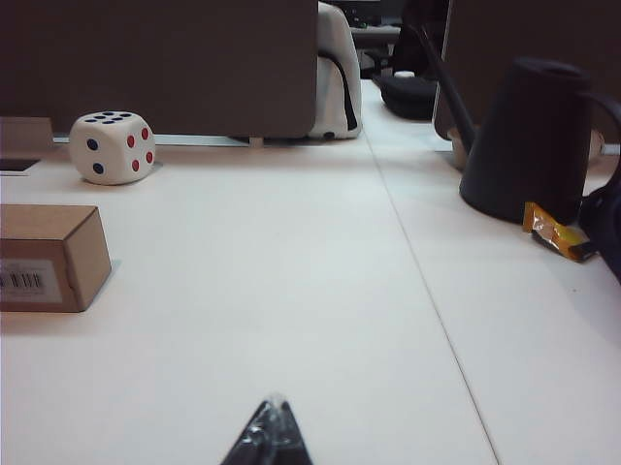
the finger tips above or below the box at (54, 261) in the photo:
below
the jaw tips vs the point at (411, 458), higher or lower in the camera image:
higher
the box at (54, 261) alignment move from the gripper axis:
left: 19.5 cm / down: 11.5 cm
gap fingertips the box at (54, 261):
31.0 cm
